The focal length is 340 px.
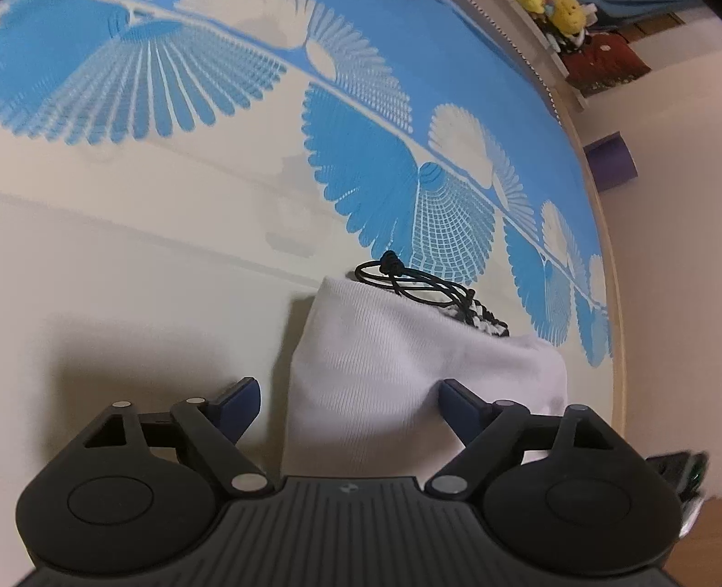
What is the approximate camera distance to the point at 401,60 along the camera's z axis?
35.8cm

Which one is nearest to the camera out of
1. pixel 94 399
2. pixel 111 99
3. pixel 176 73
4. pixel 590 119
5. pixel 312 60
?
pixel 94 399

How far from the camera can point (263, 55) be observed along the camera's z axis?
22.5 centimetres

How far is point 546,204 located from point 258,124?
557mm

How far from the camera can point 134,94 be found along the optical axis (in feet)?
0.50

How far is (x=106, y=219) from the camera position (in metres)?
0.14

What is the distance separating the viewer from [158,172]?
0.522 feet

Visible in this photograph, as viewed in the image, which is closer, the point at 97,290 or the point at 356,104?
the point at 97,290

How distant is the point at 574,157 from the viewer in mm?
888

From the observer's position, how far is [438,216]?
0.32 metres

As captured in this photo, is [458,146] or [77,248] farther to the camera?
[458,146]

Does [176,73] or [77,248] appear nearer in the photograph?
[77,248]

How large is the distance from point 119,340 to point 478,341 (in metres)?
0.18

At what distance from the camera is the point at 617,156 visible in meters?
0.95

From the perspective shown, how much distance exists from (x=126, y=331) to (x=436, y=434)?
0.16 metres

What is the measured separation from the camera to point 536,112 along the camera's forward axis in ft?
2.43

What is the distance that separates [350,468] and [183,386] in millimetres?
92

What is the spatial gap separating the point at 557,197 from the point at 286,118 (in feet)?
2.10

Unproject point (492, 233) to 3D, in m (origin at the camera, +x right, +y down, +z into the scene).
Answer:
(0.162, -0.074, 0.387)

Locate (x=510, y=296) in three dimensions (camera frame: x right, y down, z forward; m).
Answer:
(0.182, 0.003, 0.383)

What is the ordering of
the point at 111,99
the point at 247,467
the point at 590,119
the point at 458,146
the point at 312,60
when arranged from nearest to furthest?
the point at 247,467, the point at 111,99, the point at 312,60, the point at 458,146, the point at 590,119

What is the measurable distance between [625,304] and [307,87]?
1.26 meters

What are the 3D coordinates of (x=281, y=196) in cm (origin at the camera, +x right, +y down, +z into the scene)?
(-5.2, -6.3, 21.0)
